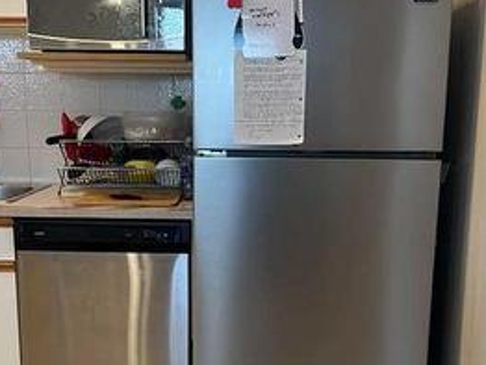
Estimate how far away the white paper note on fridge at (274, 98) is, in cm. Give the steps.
Opposite edges: (269, 58), (269, 146)
True span ≈ 25.8 cm
Span in pixels = 146 − 58 = 88 px
Focal length ≈ 680 px
Distance from the camera = focal length × true span ÷ span in pixels = 680 × 25.8 ÷ 88 = 199.4 cm
